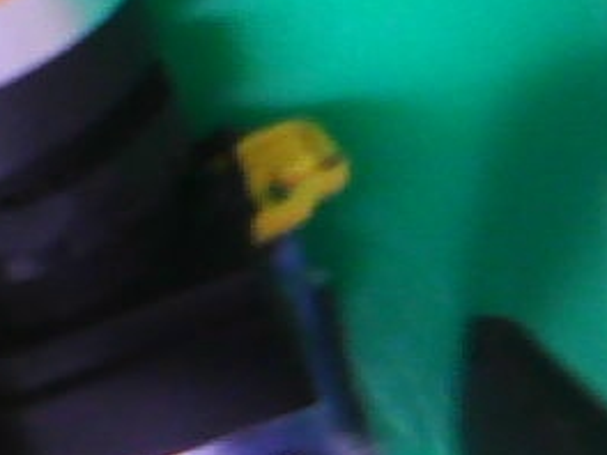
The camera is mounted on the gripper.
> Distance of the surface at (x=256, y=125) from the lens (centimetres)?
12 cm
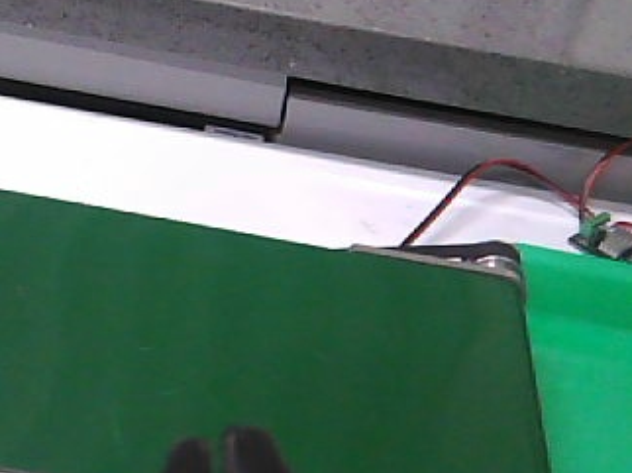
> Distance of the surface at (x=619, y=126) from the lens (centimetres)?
58 cm
